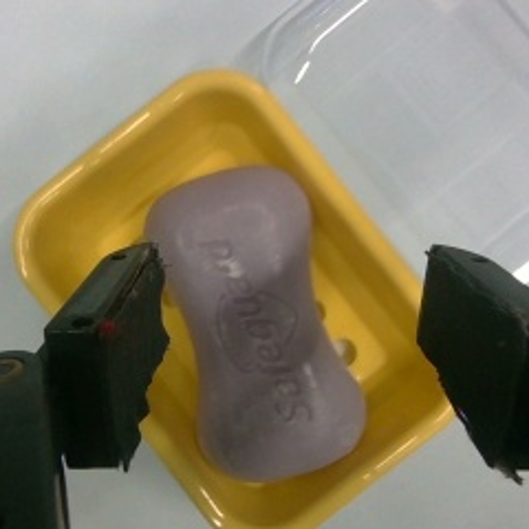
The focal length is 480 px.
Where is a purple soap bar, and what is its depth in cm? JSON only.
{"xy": [278, 404], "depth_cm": 13.4}
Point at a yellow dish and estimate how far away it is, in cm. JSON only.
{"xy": [214, 126], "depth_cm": 15.8}
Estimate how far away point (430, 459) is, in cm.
17.5
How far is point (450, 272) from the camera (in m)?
0.092
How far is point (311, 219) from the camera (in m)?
0.157
